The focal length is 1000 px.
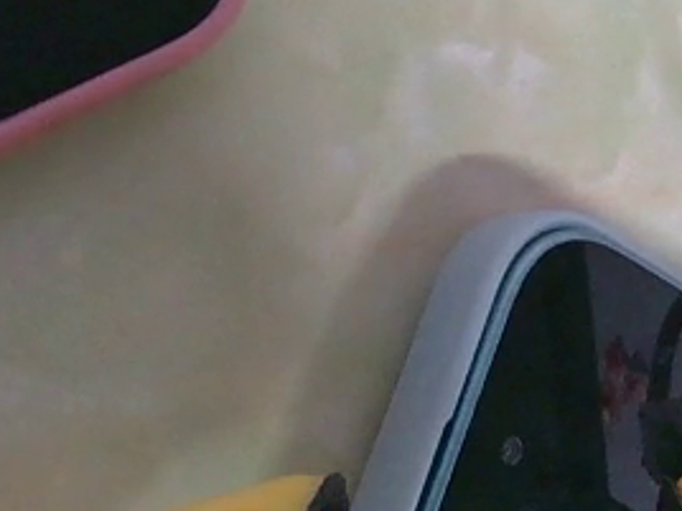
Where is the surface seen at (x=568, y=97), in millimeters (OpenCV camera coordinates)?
(32, -22, 138)

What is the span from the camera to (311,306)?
0.12 metres

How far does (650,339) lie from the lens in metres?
0.13

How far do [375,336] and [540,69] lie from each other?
0.145ft

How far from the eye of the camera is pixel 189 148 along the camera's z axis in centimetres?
11.1

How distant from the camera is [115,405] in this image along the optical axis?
0.11 m

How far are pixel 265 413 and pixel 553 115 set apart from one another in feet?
0.18

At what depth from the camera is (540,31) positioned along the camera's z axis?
13.5 cm

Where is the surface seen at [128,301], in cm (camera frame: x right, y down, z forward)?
(-2.1, 0.4, 10.8)

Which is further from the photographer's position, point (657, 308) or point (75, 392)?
point (657, 308)

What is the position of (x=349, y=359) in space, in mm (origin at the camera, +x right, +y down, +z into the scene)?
(1, 12, 120)

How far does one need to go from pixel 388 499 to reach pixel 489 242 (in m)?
0.03

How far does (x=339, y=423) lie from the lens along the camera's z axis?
12.0cm

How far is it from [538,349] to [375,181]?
0.03 metres

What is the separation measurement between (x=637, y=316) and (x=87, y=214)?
0.222 ft

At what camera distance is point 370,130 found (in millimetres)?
122

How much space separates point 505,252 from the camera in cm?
11.7

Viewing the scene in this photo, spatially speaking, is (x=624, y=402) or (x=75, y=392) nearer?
(x=75, y=392)

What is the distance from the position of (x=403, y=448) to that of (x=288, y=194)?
0.03m

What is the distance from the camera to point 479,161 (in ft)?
0.43
